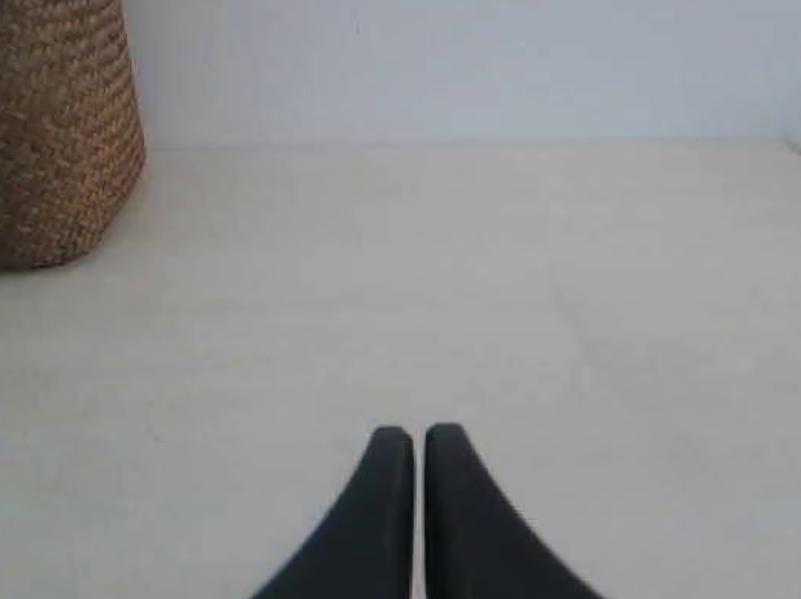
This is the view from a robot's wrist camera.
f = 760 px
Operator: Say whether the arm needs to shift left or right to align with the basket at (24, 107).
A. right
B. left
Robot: B.
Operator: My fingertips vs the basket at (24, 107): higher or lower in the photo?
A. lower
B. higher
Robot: A.
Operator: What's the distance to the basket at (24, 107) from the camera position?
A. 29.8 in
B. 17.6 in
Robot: B.
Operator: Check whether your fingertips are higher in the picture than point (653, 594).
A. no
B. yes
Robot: B.
